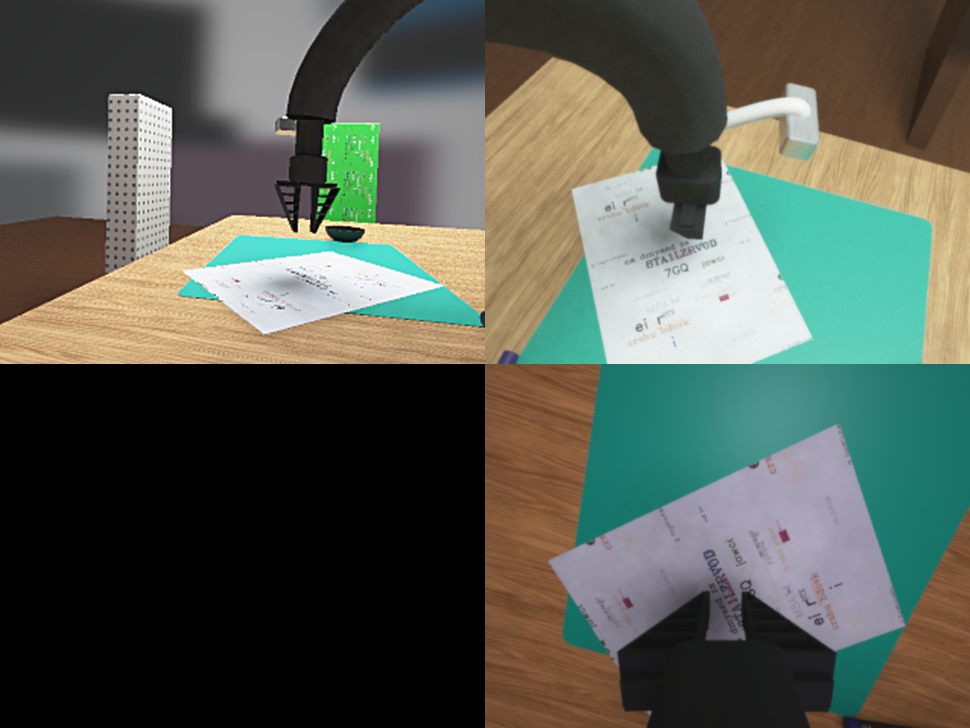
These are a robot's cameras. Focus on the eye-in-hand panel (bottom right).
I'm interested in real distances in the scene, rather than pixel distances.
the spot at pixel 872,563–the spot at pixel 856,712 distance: 17.8 cm.
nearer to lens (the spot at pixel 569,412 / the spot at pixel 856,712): The spot at pixel 569,412.
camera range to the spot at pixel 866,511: 21.3 cm.
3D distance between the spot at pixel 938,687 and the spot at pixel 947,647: 5.0 cm.
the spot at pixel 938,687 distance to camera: 27.0 cm.
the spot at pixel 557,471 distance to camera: 20.6 cm.
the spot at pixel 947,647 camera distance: 25.6 cm.
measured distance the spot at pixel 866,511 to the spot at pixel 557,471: 28.4 cm.
